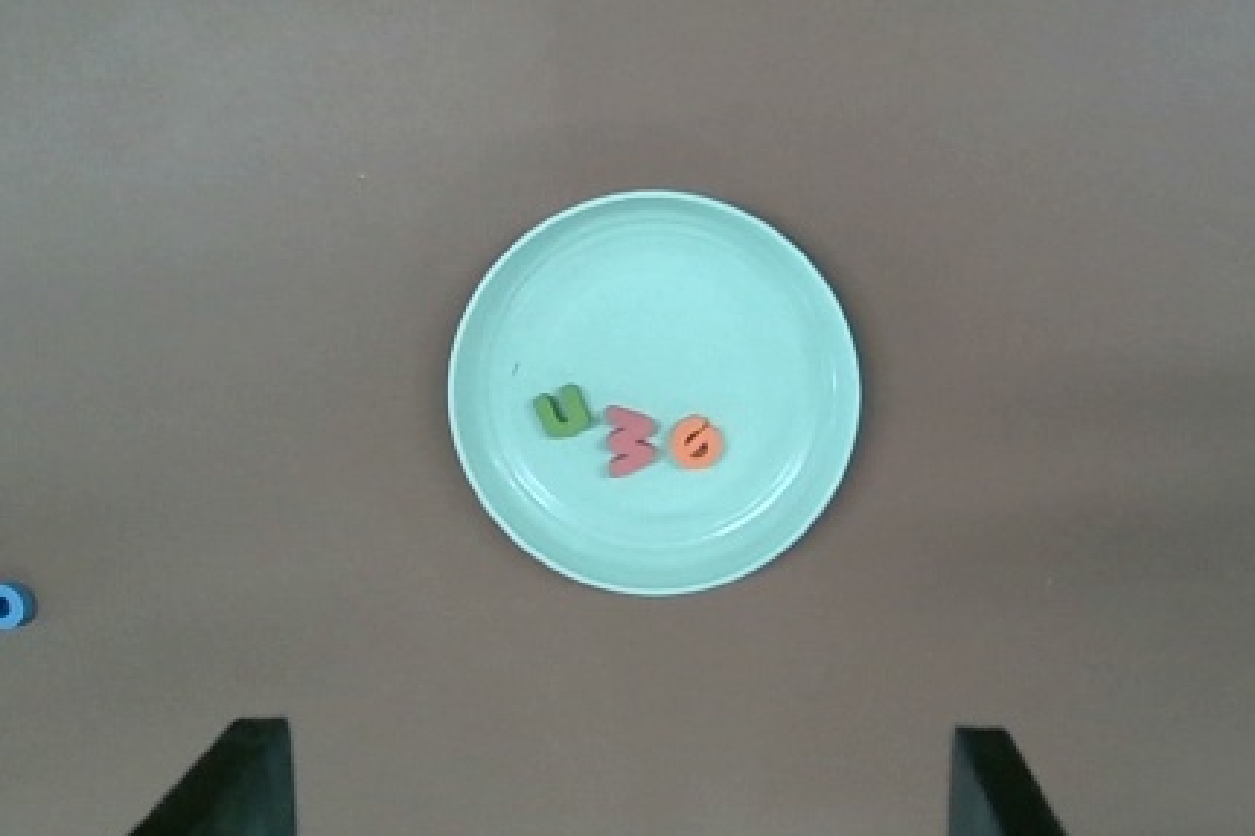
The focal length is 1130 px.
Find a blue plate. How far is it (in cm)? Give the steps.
Location: (656, 301)
Edge pixels: (449, 393), (857, 393)
Apparent span = 857 − 449 = 408 px
Actual span ≈ 19.8 cm
Distance from the camera = focal length × actual span / apparent span = 1130 × 19.8 / 408 = 54.8 cm
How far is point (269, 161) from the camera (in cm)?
55.5
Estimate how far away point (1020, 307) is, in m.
0.558
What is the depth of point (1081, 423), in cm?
56.6
